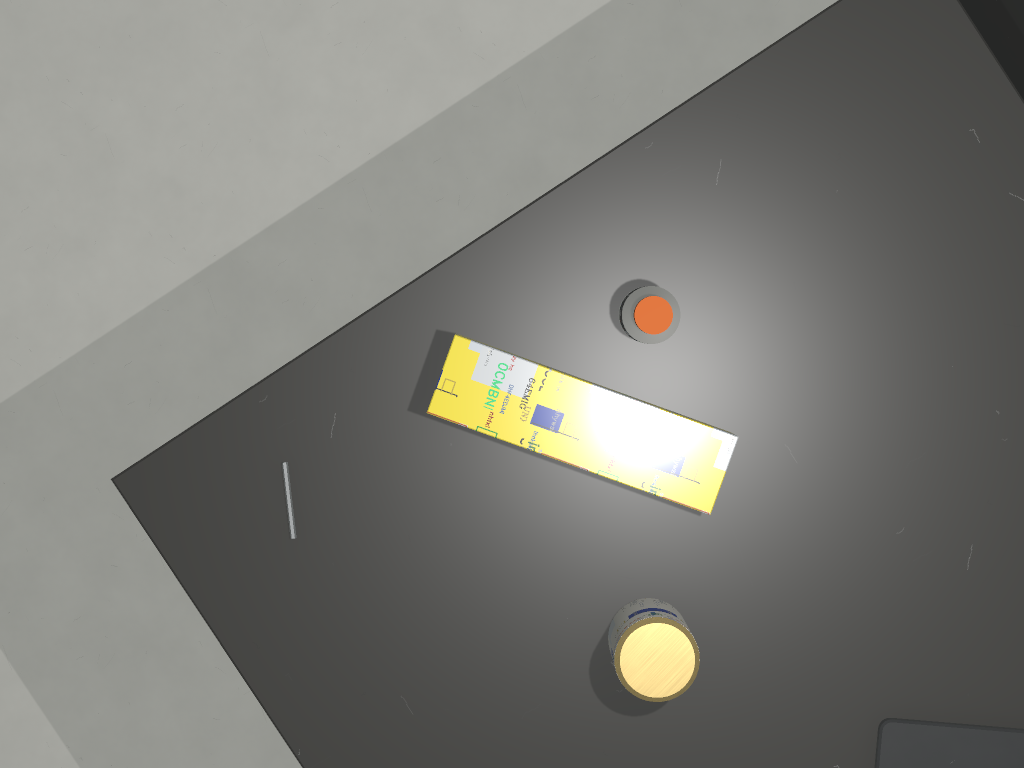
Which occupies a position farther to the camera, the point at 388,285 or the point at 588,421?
the point at 388,285

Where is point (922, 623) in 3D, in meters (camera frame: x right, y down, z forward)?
(0.338, 0.197, 1.878)

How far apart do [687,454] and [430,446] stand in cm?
21.6

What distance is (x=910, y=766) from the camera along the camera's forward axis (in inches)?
73.63

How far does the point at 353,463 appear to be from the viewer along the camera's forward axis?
1.87 m

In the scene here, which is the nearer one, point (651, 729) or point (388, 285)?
point (651, 729)

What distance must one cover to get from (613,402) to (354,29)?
0.90 m

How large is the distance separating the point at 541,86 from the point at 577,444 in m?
0.85

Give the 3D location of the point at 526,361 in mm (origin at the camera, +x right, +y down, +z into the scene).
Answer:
(11, -18, 1805)

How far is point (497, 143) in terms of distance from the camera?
2573 millimetres

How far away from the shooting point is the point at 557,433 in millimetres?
1807

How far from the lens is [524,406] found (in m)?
1.81

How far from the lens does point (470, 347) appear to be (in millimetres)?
1805

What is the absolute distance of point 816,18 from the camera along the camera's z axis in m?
1.86

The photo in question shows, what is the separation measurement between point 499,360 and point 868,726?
0.43 metres

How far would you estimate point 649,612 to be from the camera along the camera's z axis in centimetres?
178.7
